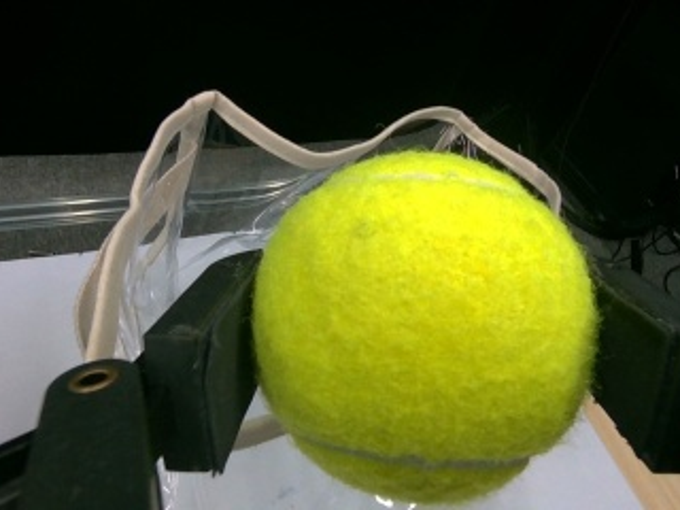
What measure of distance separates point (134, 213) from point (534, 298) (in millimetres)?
152

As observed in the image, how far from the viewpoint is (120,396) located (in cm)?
6.3

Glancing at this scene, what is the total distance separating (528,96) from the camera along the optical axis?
1.372 meters

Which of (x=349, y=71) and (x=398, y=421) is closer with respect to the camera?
(x=398, y=421)

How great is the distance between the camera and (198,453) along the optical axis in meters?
0.072

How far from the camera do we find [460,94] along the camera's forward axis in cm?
129.7

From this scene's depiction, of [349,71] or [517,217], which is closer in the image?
[517,217]

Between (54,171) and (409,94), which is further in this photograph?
(54,171)

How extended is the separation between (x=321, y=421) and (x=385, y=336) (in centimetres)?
1.9

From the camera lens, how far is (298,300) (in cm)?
7.6

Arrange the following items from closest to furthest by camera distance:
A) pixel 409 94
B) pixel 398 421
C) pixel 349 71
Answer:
pixel 398 421, pixel 349 71, pixel 409 94

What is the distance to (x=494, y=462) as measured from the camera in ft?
0.236

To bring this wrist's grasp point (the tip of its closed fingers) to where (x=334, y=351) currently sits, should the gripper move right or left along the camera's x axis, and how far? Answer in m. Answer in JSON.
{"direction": "left", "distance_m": 0.018}

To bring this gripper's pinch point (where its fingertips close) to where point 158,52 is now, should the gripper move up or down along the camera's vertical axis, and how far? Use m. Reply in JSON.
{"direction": "up", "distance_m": 0.428}

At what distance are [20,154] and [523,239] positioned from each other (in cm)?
130.3

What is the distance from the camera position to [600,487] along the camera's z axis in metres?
0.342

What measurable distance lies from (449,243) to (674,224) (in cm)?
192.8

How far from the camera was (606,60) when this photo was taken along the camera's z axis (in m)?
1.188

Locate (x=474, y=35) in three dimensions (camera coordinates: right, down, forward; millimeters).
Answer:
(343, -558, 1142)

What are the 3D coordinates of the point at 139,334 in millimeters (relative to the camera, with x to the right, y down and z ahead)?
(-151, 60, 361)

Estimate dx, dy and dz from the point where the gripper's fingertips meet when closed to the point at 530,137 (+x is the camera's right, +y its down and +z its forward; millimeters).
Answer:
(596, -387, 1332)

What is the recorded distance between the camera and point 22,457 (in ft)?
0.212

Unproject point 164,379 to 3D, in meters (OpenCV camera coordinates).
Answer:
(-0.025, 0.018, 0.069)

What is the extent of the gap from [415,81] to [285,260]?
125.0 cm

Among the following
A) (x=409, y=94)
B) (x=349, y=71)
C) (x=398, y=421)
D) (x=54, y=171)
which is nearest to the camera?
(x=398, y=421)

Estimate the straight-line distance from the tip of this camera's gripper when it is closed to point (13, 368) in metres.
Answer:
0.338
